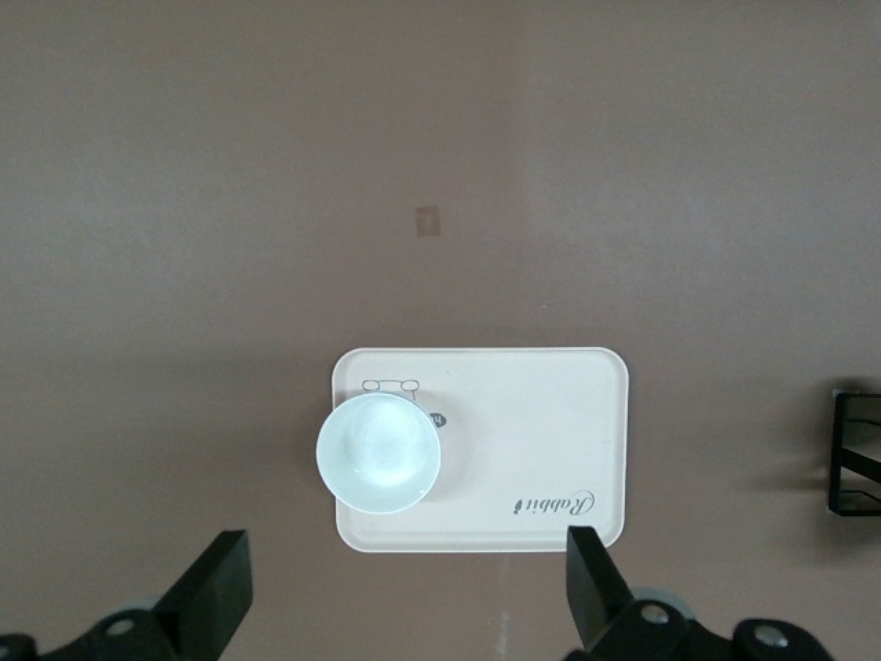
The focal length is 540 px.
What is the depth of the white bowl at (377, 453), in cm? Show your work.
Real size ≈ 11.7 cm
Edge pixels: (317, 453), (439, 453)
Size in the image = 439 - 317 = 122 px
Depth = focal length × real size / size in the image = 540 × 11.7 / 122 = 51.8 cm
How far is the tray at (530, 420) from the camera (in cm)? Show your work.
Real size ≈ 22.0 cm
Edge pixels: (479, 349), (480, 552)
Size in the image = √((480 - 479)² + (552 - 349)²) = 203 px
Depth = focal length × real size / size in the image = 540 × 22.0 / 203 = 58.5 cm
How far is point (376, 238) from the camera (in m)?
0.55
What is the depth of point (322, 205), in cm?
54.3
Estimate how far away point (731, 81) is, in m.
0.53
